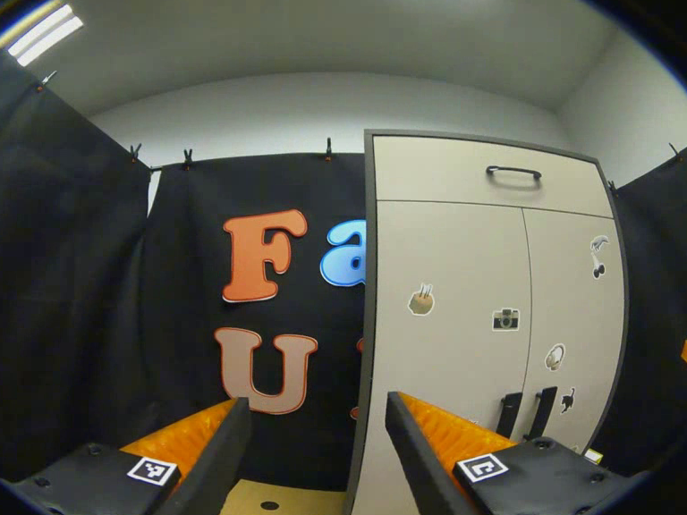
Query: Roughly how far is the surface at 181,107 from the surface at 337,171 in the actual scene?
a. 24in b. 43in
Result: b.
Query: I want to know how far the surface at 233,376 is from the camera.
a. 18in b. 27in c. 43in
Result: b.
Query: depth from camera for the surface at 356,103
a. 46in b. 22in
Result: a.
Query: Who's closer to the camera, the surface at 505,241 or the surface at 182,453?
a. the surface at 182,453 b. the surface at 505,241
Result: a.
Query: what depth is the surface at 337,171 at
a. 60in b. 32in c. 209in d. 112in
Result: b.
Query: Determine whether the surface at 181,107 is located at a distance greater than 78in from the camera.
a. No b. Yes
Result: a.
